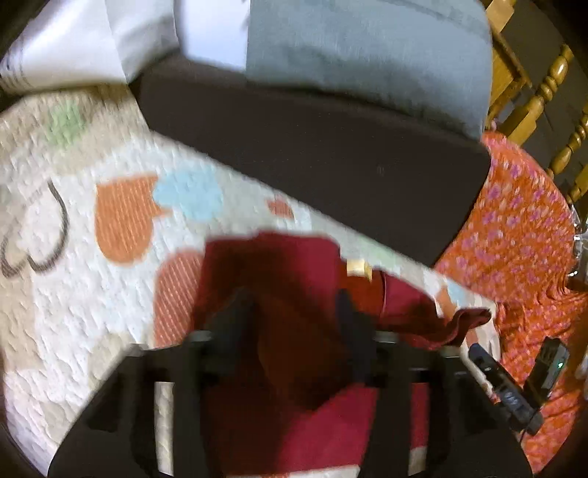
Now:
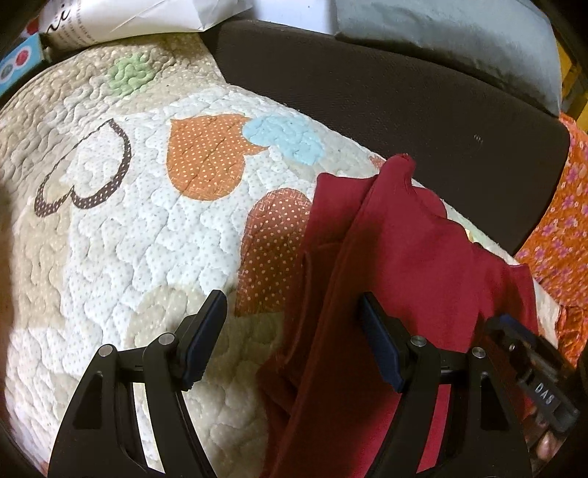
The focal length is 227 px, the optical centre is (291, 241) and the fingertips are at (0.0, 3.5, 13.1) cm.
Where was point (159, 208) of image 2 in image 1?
[94, 272]
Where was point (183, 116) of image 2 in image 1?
[106, 179]
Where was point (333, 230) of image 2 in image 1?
[222, 280]
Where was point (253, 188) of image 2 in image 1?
[159, 250]
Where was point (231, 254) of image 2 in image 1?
[146, 306]
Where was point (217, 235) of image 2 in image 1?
[135, 292]
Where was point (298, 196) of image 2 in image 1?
[194, 253]
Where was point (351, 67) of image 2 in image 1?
[256, 113]
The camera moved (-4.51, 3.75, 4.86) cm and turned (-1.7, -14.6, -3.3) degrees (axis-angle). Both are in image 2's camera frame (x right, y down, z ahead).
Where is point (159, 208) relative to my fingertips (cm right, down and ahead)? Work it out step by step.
Same point in image 1: (94, 272)
Lens distortion: too large to triangulate
Depth by eye ~ 14.0 cm
Right of the camera ~ -9.3 cm
Down from the camera ~ -2.3 cm
Offset = (right, down, depth) - fingertips = (-9.3, -2.3, 14.0) - (0.0, 3.5, 13.1) = (-9.3, -5.8, 0.9) cm
Would the fingertips close on that exact spot? no
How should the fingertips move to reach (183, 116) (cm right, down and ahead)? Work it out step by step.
Same point in image 1: (106, 179)
Lens distortion: too large to triangulate
Depth by eye ~ 18.5 cm
Right of the camera ~ -10.8 cm
Down from the camera ~ -12.5 cm
Offset = (right, down, depth) - fingertips = (-10.8, -12.5, 18.5) - (0.0, 3.5, 13.1) = (-10.8, -16.0, 5.4) cm
Would the fingertips close on that exact spot? no
